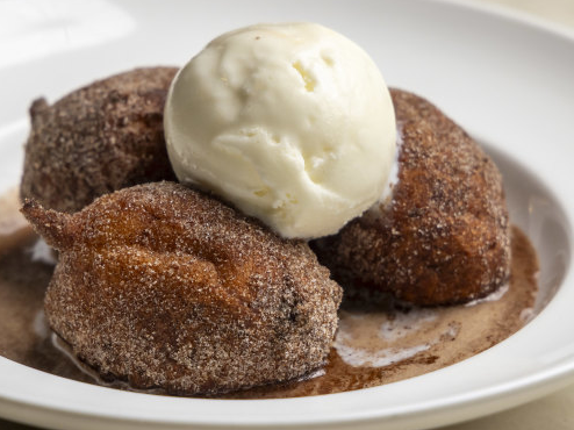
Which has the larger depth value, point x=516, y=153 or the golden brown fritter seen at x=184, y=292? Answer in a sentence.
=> For point x=516, y=153 versus the golden brown fritter seen at x=184, y=292, the deeper object is point x=516, y=153.
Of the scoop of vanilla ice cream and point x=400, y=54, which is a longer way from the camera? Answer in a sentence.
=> Out of the scoop of vanilla ice cream and point x=400, y=54, the one further from the camera is point x=400, y=54.
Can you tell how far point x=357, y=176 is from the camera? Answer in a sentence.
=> From the viewpoint of this photo, point x=357, y=176 is 30.1cm away.
